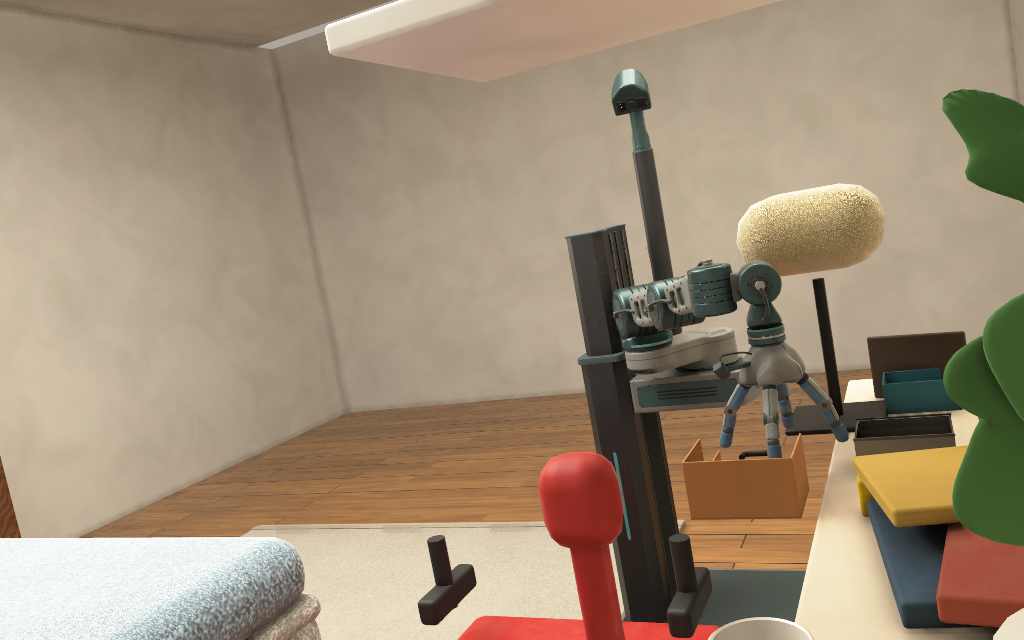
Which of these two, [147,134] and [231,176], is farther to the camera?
[231,176]

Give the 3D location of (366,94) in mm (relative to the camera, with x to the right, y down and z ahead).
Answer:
(-1110, -1720, 6364)

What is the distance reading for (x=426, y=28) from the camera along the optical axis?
3.381 ft

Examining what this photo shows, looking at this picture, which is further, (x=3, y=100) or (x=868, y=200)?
(x=3, y=100)

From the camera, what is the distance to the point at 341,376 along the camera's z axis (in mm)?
6935

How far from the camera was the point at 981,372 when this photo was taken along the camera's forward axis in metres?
0.496

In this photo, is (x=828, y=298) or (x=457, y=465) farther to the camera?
(x=828, y=298)

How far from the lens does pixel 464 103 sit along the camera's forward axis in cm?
603.8

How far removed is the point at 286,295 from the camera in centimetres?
647.3

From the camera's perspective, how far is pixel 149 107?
18.024ft

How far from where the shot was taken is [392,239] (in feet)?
21.308

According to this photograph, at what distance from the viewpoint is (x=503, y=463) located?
4.598 meters

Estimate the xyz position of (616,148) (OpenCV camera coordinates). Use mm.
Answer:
(705, -1158, 5632)

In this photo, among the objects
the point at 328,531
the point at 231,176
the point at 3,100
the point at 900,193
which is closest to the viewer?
the point at 328,531

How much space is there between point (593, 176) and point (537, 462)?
2.187 meters

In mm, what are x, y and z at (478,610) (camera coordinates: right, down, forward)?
(-113, 981, 2817)

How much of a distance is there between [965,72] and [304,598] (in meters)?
4.665

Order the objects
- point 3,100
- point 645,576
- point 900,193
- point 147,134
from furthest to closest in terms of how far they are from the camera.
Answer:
point 147,134
point 900,193
point 3,100
point 645,576

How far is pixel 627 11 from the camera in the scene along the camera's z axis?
1.137 metres

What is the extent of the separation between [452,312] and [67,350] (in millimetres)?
2650

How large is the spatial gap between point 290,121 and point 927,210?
15.369 feet

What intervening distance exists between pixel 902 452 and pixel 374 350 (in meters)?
5.831

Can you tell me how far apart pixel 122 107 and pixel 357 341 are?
2463mm
